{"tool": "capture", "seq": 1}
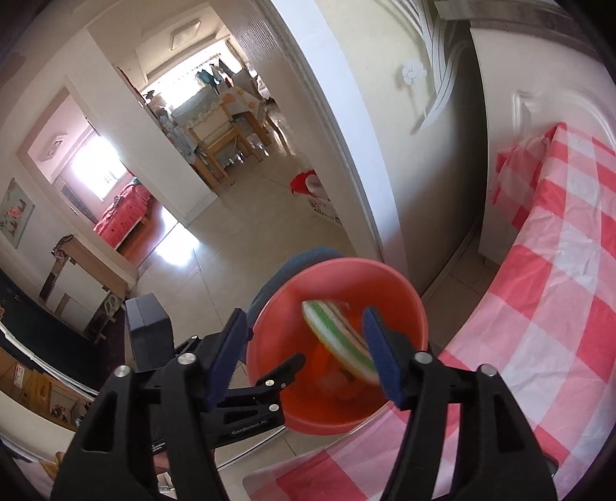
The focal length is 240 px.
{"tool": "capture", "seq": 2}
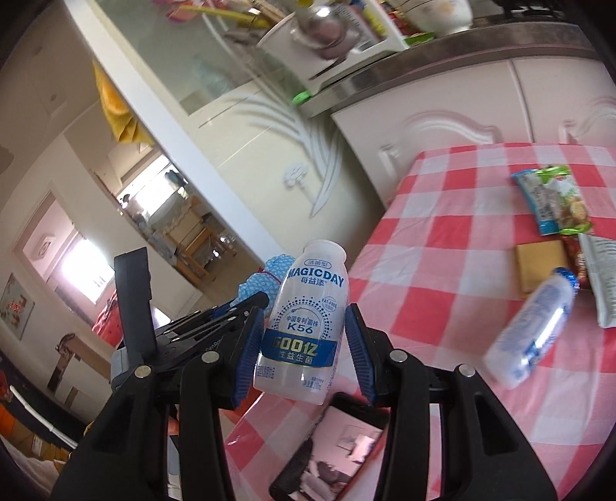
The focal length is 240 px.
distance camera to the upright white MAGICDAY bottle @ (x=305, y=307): 116mm
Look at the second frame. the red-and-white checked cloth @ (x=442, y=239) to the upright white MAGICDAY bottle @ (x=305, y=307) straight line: 214mm
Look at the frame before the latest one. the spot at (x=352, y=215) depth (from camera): 448mm
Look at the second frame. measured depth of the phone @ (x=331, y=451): 149mm
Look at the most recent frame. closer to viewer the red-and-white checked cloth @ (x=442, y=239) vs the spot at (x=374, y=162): the red-and-white checked cloth @ (x=442, y=239)
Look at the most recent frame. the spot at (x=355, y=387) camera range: 193mm
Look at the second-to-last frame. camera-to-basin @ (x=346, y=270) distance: 312mm
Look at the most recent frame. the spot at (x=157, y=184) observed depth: 4127mm
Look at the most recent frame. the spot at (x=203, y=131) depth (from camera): 397mm
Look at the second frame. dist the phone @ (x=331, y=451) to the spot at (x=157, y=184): 5294mm
